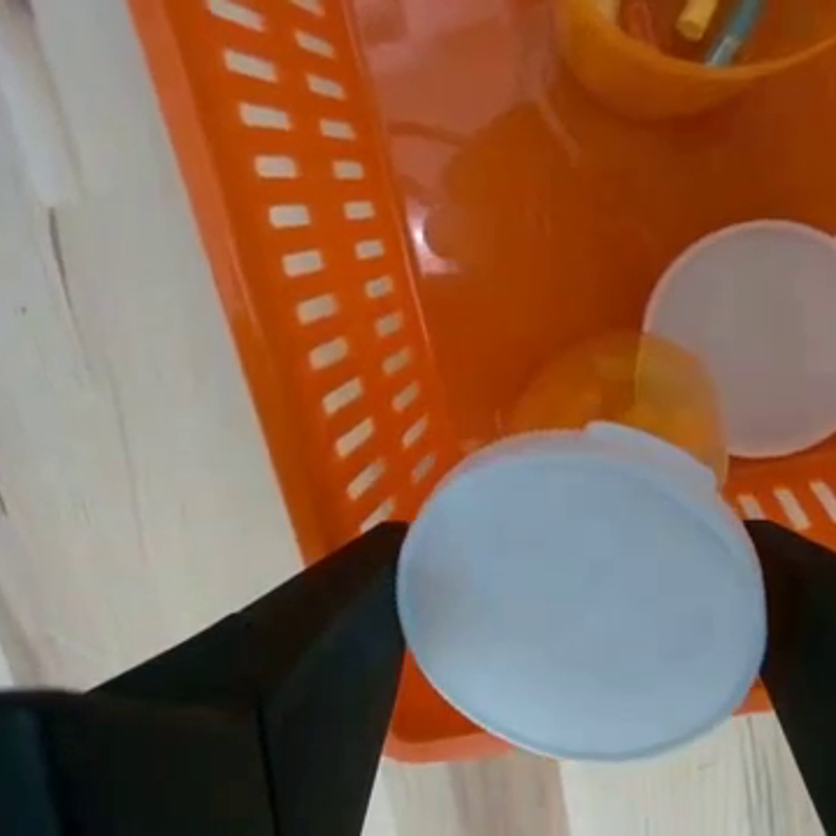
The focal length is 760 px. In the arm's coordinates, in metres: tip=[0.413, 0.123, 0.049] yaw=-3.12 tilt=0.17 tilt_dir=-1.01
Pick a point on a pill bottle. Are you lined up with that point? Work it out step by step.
Pill bottle: pixel (577, 591)
Going straight down, the gripper lands at: (584, 555)
Gap right in the picture ≈ -0.001 m
Gap up in the picture ≈ 0.008 m, after correcting for the viewing angle (in raw pixels, the point is below the landing spot)
Picture right, in the arm's axes = (cos(yaw), sin(yaw)) = (cos(-3.12), sin(-3.12)) = (-1.000, -0.022)
Picture up, in the arm's axes = (-sin(yaw), cos(yaw)) = (0.022, -1.000)
Move = gap right × picture right + gap up × picture up = -0.001 × (-1.000, -0.022) + 0.008 × (0.022, -1.000) = (0.001, -0.008) m
Goal = tip + move = (0.413, 0.123) + (0.001, -0.008) = (0.414, 0.115) m
Length of the move = √(0.001² + (-0.008)²) = 0.008 m
Lined up (within 0.02 m)? 0.008 < 0.02, so yes
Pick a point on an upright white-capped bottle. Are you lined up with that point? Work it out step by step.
Upright white-capped bottle: pixel (765, 337)
Going straight down, the gripper lands at: (584, 555)
Gap right in the picture ≈ 0.034 m
Gap up in the picture ≈ 0.028 m
Picture right, in the arm's axes = (cos(yaw), sin(yaw)) = (cos(-3.12), sin(-3.12)) = (-1.000, -0.022)
Picture up, in the arm's axes = (-sin(yaw), cos(yaw)) = (0.022, -1.000)
Move = gap right × picture right + gap up × picture up = 0.034 × (-1.000, -0.022) + 0.028 × (0.022, -1.000) = (-0.033, -0.029) m
Goal = tip + move = (0.413, 0.123) + (-0.033, -0.029) = (0.380, 0.094) m
Length of the move = √((-0.033)² + (-0.029)²) = 0.044 m
Lined up (within 0.02 m)? 0.044 ≥ 0.02, so no
